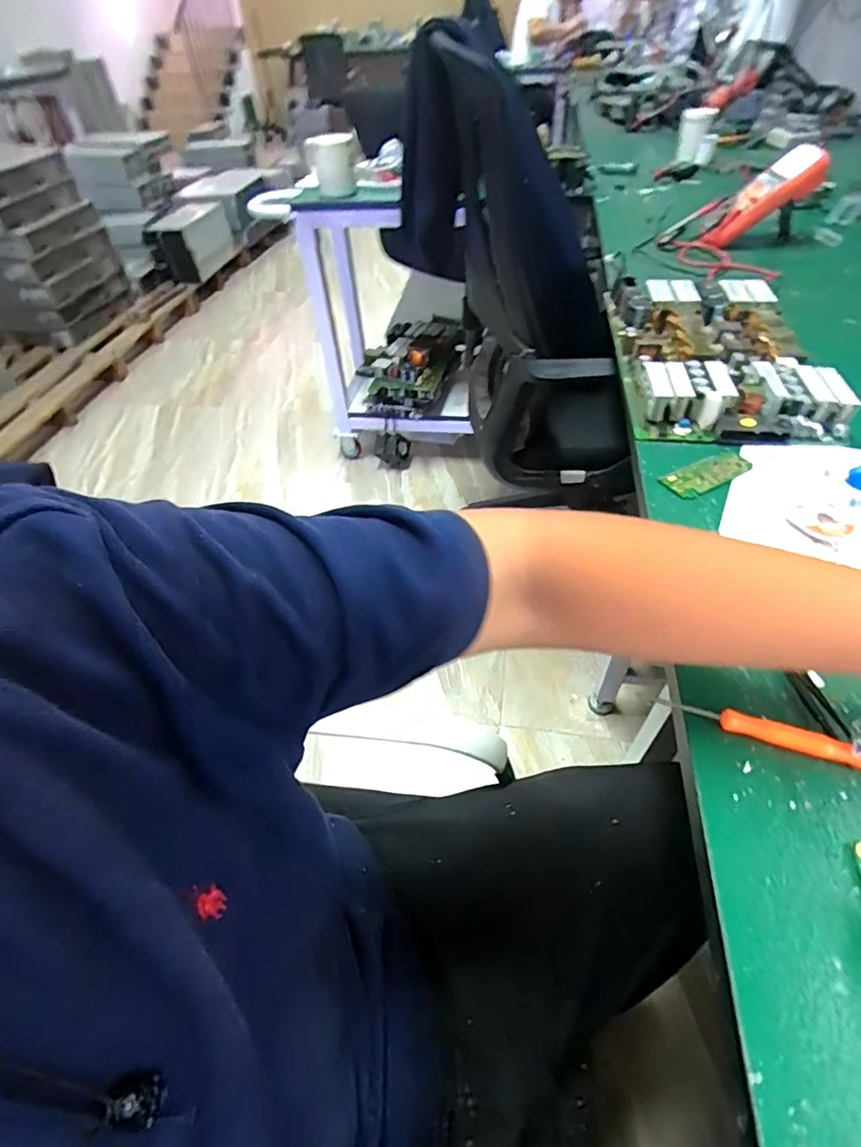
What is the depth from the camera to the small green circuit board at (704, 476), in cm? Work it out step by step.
Edge pixels: (669, 491), (744, 458)
True span parallel to the image plane ≈ 7.5 cm
Apparent span = √((744 - 669)² + (491 - 458)²) = 82 px
Focal length ≈ 520 px
Distance = focal length × true span / apparent span = 520 × 7.5 / 82 = 47.6 cm
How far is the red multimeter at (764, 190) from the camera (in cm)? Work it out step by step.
Edge pixels: (699, 243), (828, 152)
True span parallel to the image plane ≈ 25.9 cm
Apparent span = √((828 - 699)² + (243 - 152)²) = 158 px
Distance = focal length × true span / apparent span = 520 × 25.9 / 158 = 85.2 cm
